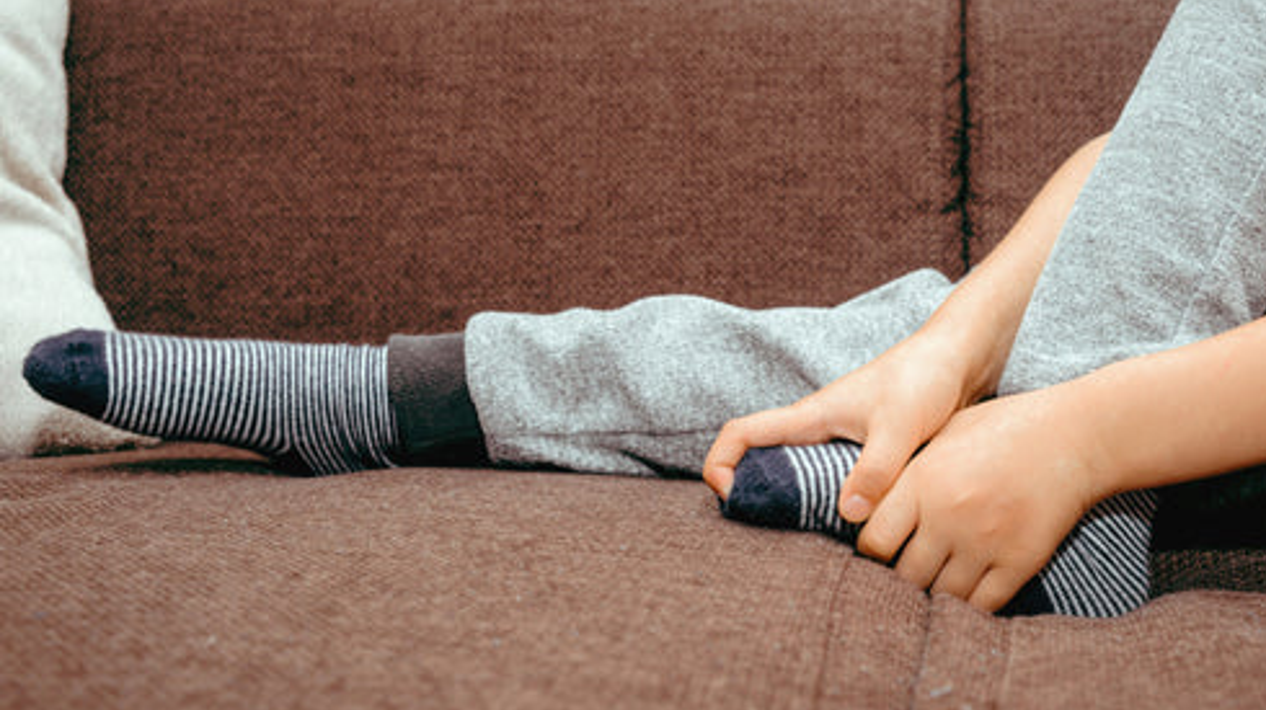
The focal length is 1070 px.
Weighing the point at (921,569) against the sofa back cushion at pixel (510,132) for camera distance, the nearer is the point at (921,569).
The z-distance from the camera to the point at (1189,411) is 0.339 m.
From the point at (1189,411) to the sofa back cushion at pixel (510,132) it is 0.387 m.
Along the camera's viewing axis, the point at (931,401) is 0.378 m out.
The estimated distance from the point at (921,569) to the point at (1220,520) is 0.130 m.
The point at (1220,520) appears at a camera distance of 0.405 m.
